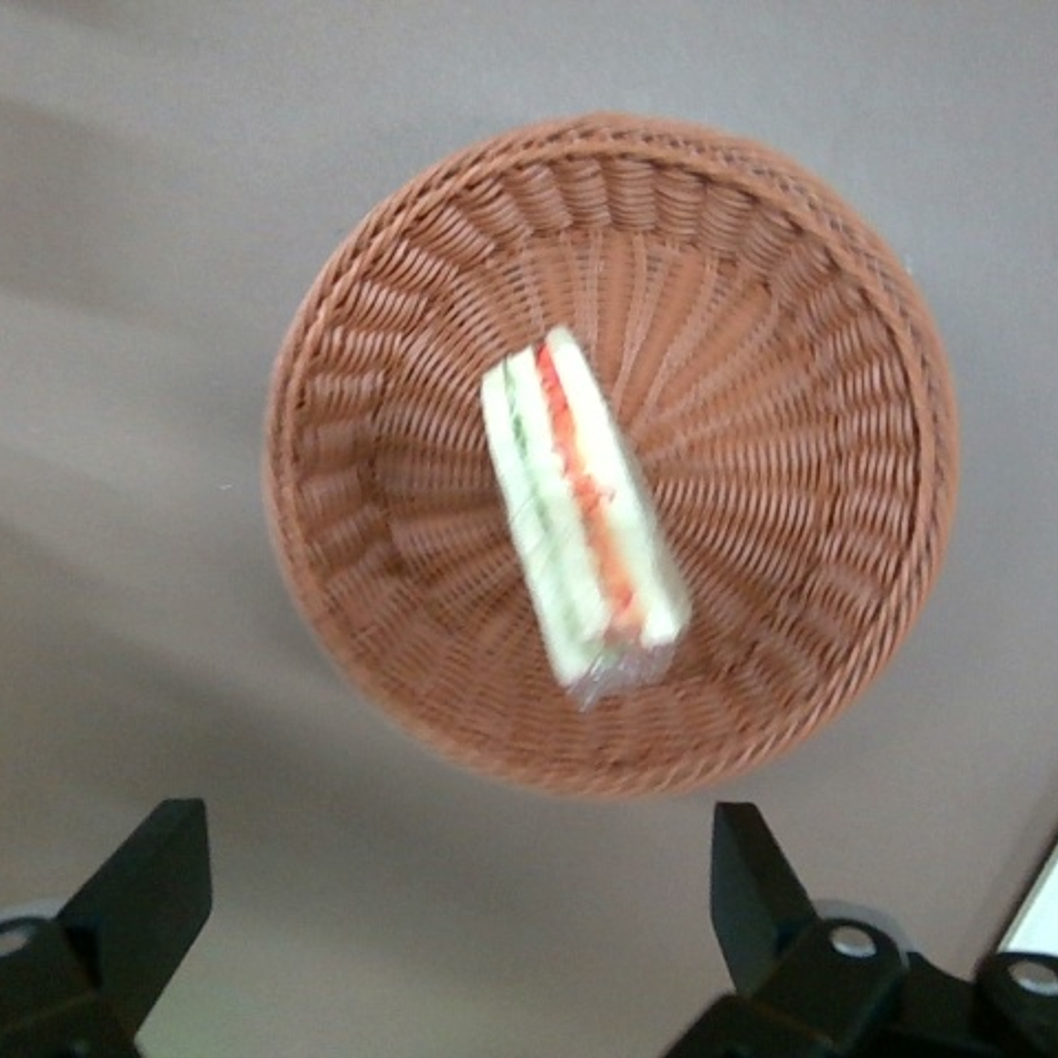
In actual dimensions, is the sandwich or the basket at (790, 309) shorter in length?
A. the sandwich B. the basket
Answer: A
Can you tell me if the basket at (790, 309) is right or left of the sandwich in this shot?
A. left B. right
Answer: B
Considering only the vertical axis of the image, is the basket at (790, 309) down or up from the sandwich?
A. down B. up
Answer: B
